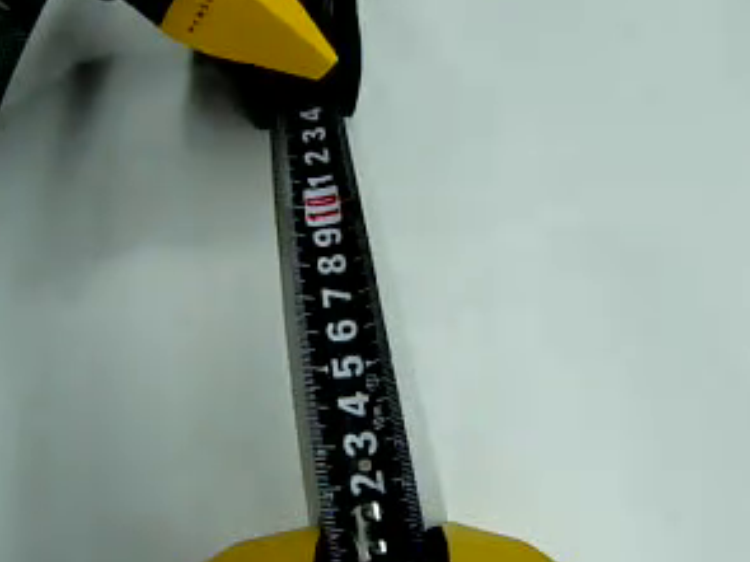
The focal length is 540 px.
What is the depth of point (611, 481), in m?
0.129
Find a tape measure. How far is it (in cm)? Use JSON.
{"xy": [352, 418], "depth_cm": 11.8}
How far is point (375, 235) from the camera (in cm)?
16.8
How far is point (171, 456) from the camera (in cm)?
13.8
